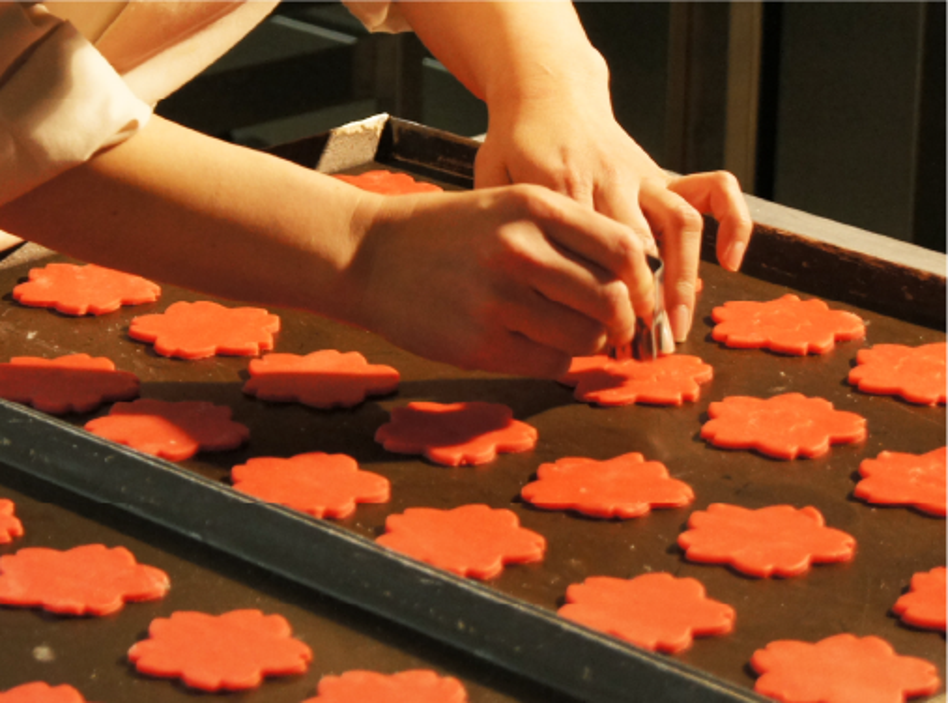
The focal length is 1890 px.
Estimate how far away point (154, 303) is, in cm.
102.0
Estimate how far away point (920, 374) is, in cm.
93.4
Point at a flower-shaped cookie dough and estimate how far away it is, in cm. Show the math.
Position in the image: (219, 649)
Edge pixels: (129, 649), (311, 651)
Size in the image = √((311 − 129)² + (651 − 649)²) = 182 px
Actual size ≈ 6.8 cm
Distance from the camera = focal length × actual size ÷ size in the image = 1890 × 6.8 ÷ 182 = 70.6 cm
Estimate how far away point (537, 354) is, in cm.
85.7
